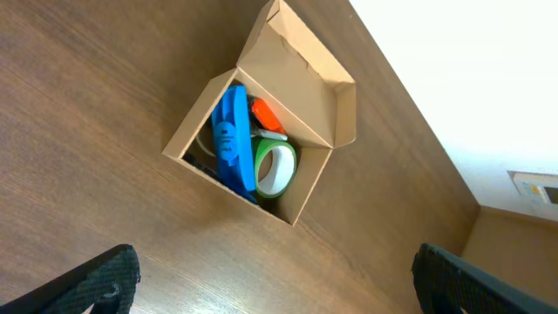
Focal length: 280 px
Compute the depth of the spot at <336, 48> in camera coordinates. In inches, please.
About 22.0 inches
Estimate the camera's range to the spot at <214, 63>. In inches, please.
About 17.1 inches
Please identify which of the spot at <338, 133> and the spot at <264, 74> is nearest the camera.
The spot at <264, 74>
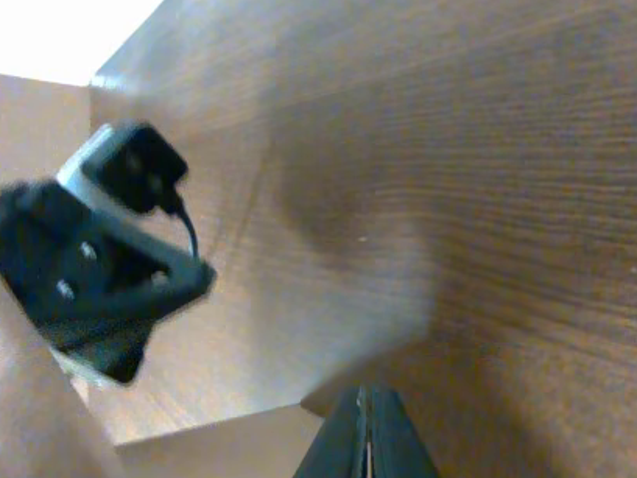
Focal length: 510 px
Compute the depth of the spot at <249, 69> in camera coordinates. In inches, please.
About 13.9 inches
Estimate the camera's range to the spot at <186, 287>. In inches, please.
About 8.9 inches
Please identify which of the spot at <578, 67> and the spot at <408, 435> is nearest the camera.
The spot at <408, 435>
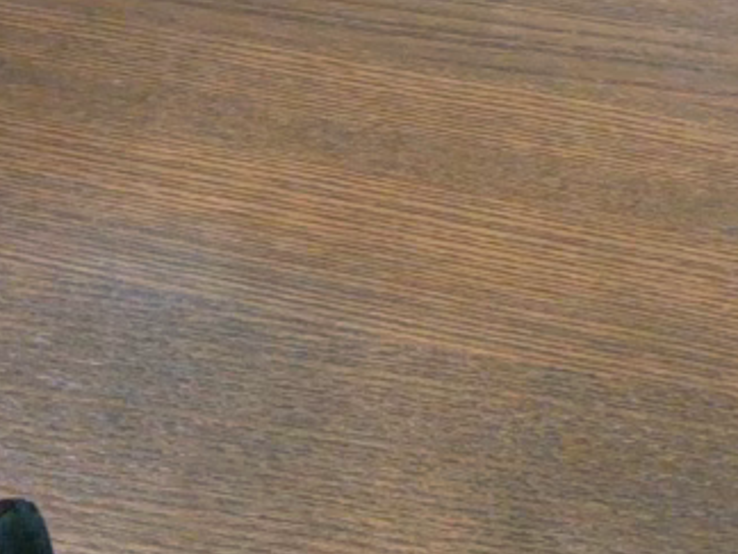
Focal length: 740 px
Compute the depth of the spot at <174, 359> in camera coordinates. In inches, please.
About 7.9 inches
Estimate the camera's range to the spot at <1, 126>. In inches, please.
About 9.3 inches
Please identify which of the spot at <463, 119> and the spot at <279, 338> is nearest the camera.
The spot at <279, 338>
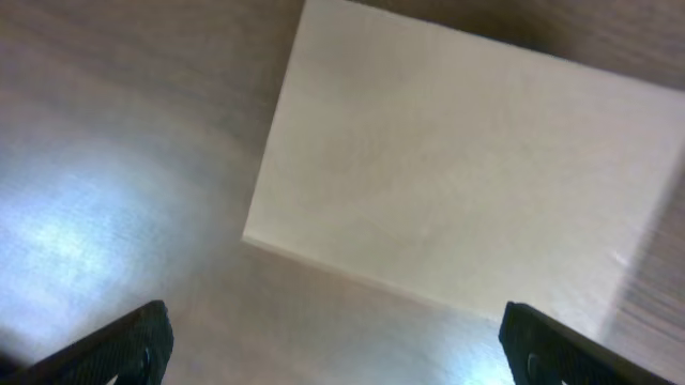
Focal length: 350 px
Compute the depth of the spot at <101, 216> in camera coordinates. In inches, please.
About 12.5 inches
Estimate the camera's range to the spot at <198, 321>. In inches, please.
About 12.5 inches
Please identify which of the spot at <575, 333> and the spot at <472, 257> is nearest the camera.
The spot at <575, 333>
